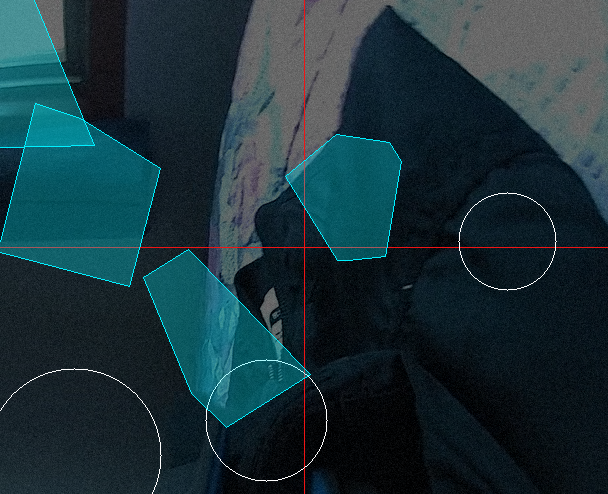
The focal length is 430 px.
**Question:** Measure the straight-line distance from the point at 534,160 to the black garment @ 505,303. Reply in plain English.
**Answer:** That's roughly 3.7 centimeters.

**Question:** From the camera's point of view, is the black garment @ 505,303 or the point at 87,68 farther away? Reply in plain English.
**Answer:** The point at 87,68 is further away.

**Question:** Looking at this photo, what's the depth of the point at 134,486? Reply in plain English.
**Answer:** 106.6 centimeters from the camera.

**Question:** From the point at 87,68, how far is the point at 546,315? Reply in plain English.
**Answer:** They're about 83.5 centimeters apart.

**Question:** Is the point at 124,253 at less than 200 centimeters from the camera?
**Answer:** Yep

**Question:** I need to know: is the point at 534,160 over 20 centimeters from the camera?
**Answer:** Nope

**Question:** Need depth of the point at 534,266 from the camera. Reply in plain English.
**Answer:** The depth is 8.8 centimeters.

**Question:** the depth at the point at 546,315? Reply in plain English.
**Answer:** Roughly 8.2 centimeters.

